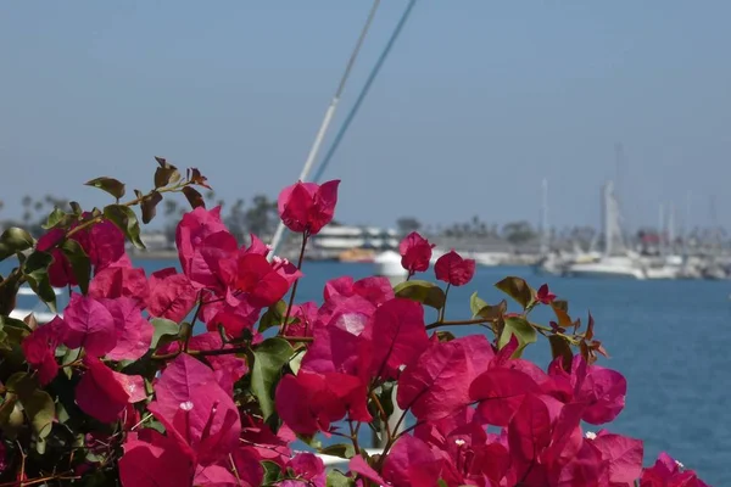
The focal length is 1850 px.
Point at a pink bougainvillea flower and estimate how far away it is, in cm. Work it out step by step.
Location: (196, 409)
Edges: (169, 363), (226, 455)
Apparent span = √((226 - 169)² + (455 - 363)²) = 108 px
Actual span ≈ 4.9 cm
Depth = focal length × actual span / apparent span = 1850 × 4.9 / 108 = 83.9 cm
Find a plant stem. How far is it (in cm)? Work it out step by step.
Location: (295, 284)
Edges: (283, 334), (306, 231)
Apparent span = √((306 - 283)² + (334 - 231)²) = 106 px
Actual span ≈ 4.8 cm
Depth = focal length × actual span / apparent span = 1850 × 4.8 / 106 = 83.8 cm
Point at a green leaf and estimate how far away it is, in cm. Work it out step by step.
Location: (268, 370)
Edges: (264, 419), (275, 337)
Apparent span = √((275 - 264)² + (419 - 337)²) = 83 px
Actual span ≈ 3.7 cm
Depth = focal length × actual span / apparent span = 1850 × 3.7 / 83 = 82.5 cm
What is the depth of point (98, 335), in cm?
84.2
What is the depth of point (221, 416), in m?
0.84
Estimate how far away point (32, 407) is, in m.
0.84
